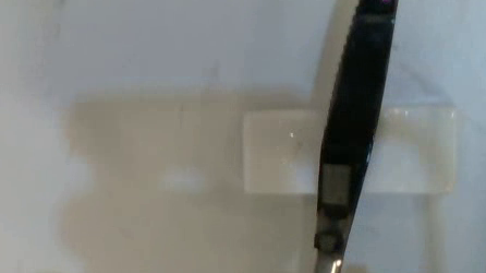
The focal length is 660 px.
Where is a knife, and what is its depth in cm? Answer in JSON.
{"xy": [349, 119], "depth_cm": 23.0}
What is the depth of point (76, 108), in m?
0.28
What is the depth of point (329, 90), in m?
0.25
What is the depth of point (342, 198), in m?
0.24
